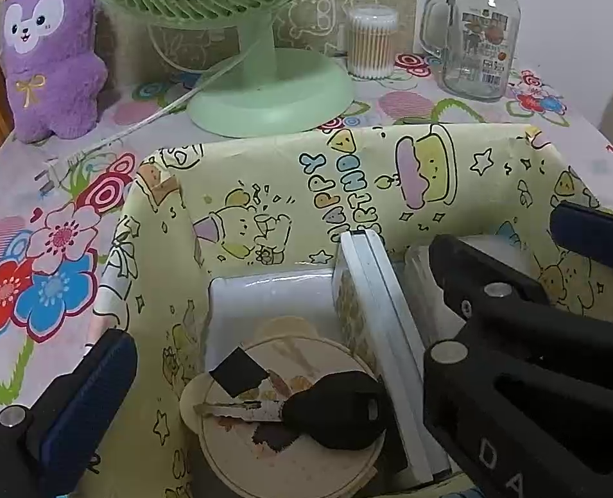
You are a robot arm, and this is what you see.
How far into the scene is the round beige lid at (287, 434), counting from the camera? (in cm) 13.9 centimetres
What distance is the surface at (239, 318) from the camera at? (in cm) 21.6 centimetres
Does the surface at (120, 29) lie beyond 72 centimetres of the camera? no
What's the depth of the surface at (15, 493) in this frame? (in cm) 4.5 centimetres
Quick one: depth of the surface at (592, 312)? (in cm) 13.4 centimetres
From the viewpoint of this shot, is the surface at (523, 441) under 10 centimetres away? yes
